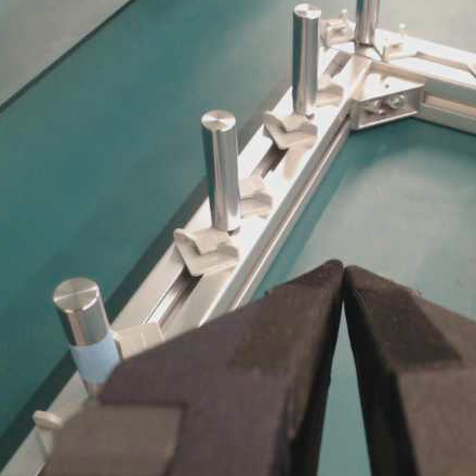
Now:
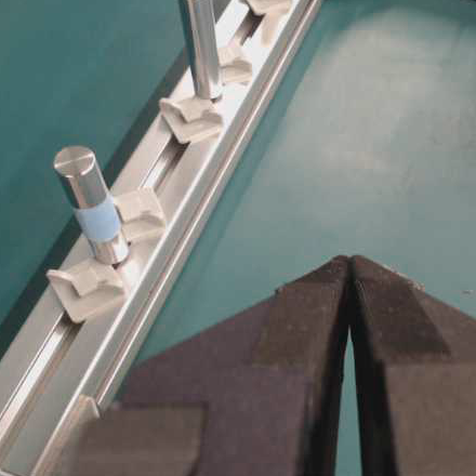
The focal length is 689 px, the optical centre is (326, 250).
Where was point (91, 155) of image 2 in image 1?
[95, 288]
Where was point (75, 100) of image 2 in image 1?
[87, 224]
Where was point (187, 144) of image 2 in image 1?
[200, 277]
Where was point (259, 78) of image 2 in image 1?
[278, 211]
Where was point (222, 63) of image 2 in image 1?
[242, 195]
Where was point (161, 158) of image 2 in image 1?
[171, 290]
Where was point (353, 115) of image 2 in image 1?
[374, 253]
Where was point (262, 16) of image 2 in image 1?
[285, 150]
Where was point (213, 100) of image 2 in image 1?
[230, 232]
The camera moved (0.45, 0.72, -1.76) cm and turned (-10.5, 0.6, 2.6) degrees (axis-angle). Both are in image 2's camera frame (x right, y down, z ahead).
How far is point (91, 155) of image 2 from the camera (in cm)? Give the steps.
In image 1: (95, 288)
Lens distortion: small
With the camera's turn undone = (95, 288) rotated by (10.5, -0.6, -2.6) degrees = (85, 172)
Disparity in y = 172 − 155 = 17 px
Pixels from centre = 172 − 250 = -78 px
Depth = (focal length × move down − pixels from centre × move ahead) ÷ disparity = (689 × 0.72 − (-78) × (-1.76)) ÷ 17 = (496.08 − 137.28) ÷ 17 = 358.8 ÷ 17 = 21.1 cm
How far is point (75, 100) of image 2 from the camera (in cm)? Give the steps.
In image 1: (87, 224)
Lens distortion: small
With the camera's turn undone = (87, 224) rotated by (10.5, -0.6, -2.6) degrees = (69, 106)
Disparity in x = 69 − 75 = -6 px, too small to triangulate
Estimated depth ≈ 32.1 cm
